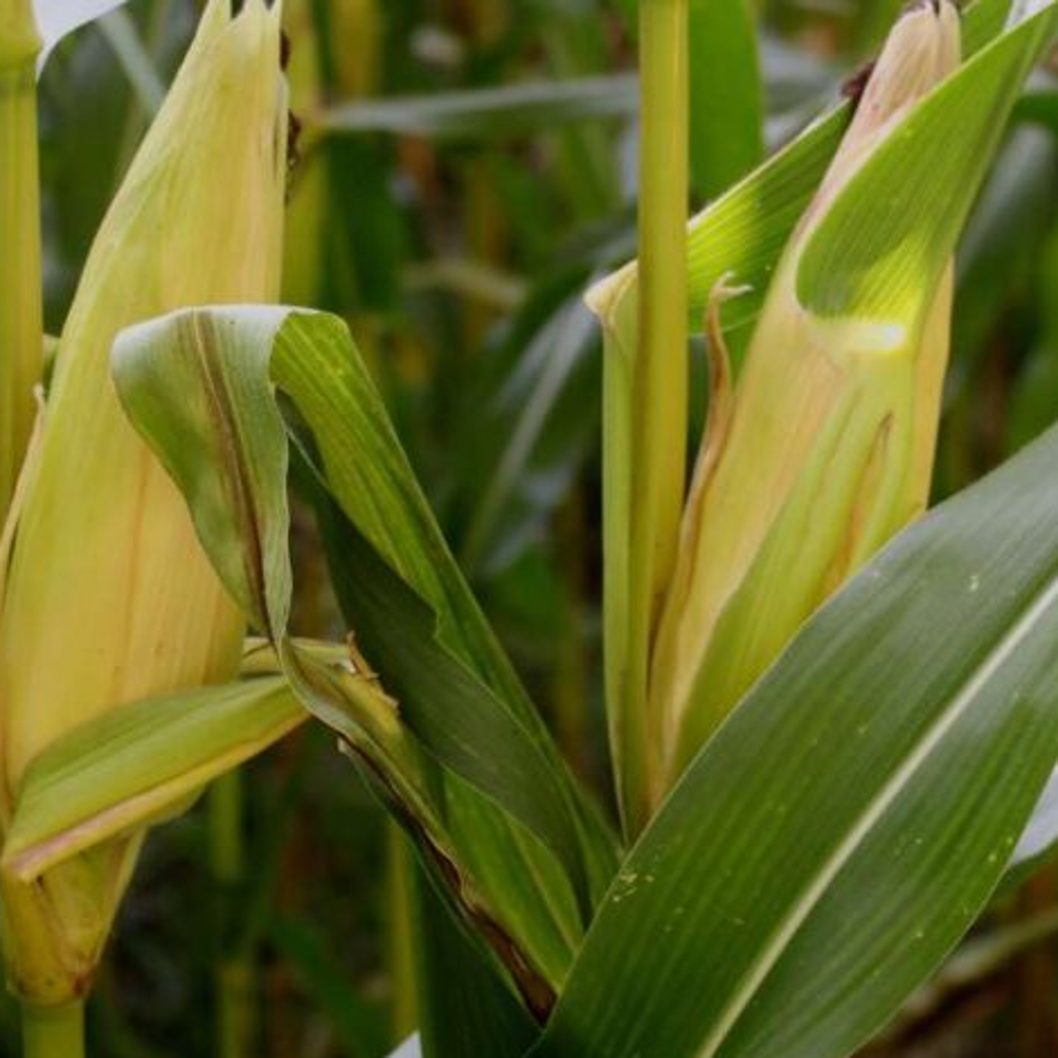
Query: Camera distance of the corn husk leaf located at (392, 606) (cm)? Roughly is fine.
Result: 84 cm
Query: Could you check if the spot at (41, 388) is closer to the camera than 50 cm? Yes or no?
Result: no
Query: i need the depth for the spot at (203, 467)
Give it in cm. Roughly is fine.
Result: 82 cm
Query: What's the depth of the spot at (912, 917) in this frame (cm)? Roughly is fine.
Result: 84 cm
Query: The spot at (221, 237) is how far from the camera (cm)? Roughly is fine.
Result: 86 cm
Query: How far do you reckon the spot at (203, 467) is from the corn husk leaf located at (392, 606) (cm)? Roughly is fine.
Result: 6 cm
